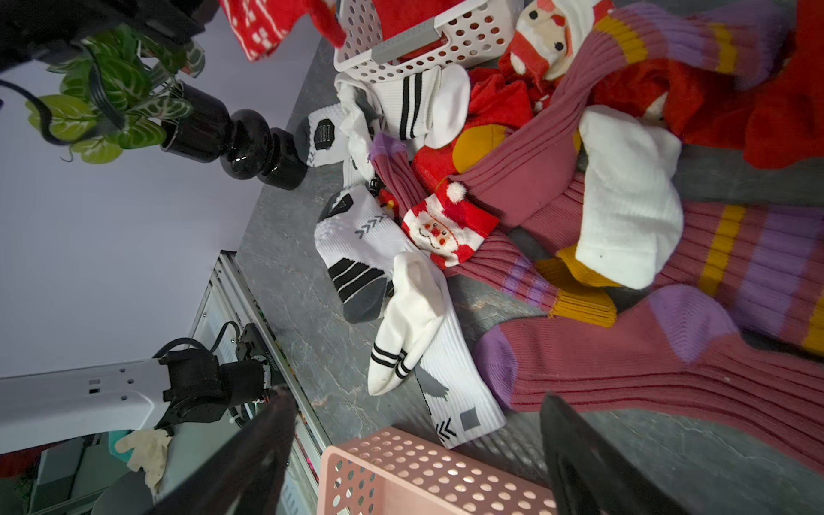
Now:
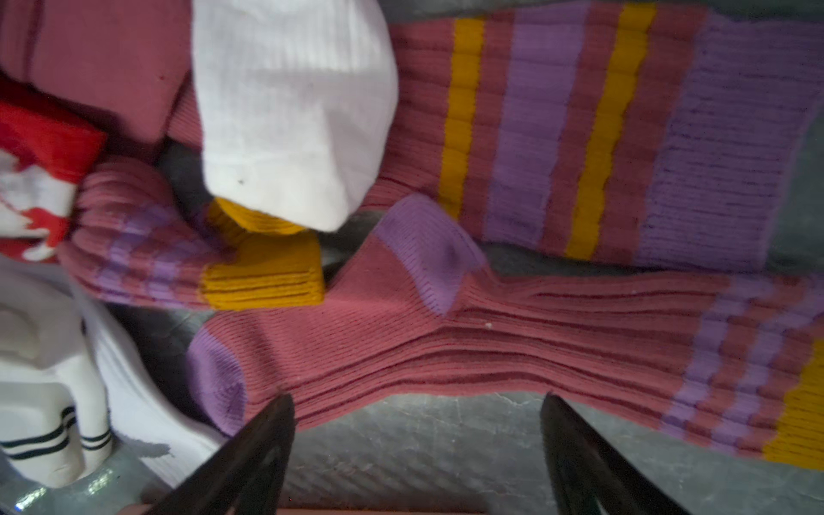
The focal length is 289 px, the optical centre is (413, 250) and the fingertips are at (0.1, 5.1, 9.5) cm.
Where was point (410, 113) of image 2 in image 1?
[684, 242]
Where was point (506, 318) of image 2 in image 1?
[742, 379]
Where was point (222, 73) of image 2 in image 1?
[599, 212]
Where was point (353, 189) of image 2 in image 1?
[654, 273]
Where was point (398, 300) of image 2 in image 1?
[651, 344]
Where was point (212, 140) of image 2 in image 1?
[588, 237]
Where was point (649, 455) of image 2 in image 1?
out of view
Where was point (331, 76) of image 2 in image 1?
[653, 221]
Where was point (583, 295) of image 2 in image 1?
[815, 376]
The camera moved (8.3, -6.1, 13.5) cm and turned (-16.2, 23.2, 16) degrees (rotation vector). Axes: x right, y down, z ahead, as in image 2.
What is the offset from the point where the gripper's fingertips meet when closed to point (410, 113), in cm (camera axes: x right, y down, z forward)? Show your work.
In image 1: (684, 242)
Lens distortion: small
Without the rotation = (684, 242) rotated by (16.2, -23.2, -16) degrees = (510, 120)
Parallax in x = 510 - 410 = 100 px
Pixels from centre = 510 - 413 = 97 px
Depth = (focal length × move right - pixels from centre × move ahead) / parallax = (289 × 8.3 - 97 × 13.5) / 100 = (2398.7 - 1309.5) / 100 = 1089.2 / 100 = 10.9 cm
Right of the camera ≈ -0.1 cm
Down from the camera ≈ -4.8 cm
From the fingertips = (right, down, depth) - fingertips = (-0.1, -4.8, 10.9) - (0.1, 5.1, 9.5) = (-0.2, -9.9, 1.4) cm
Between the fingers? no
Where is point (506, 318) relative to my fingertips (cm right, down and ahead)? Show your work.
In image 1: (742, 379)
Lens distortion: small
Without the rotation = (742, 379) rotated by (16.2, -23.2, -16) degrees = (551, 216)
Parallax in y = 216 - 318 = -102 px
Pixels from centre = 216 - 250 = -34 px
Depth = (focal length × move down - pixels from centre × move ahead) / parallax = (289 × (-6.1) - (-34) × 13.5) / (-102) = (-1762.9 - (-459)) / (-102) = -1303.9 / (-102) = 12.8 cm
Right of the camera ≈ 4.1 cm
Down from the camera ≈ 2.8 cm
From the fingertips = (right, down, depth) - fingertips = (4.1, 2.8, 12.8) - (0.1, 5.1, 9.5) = (4.0, -2.3, 3.3) cm
Between the fingers? no
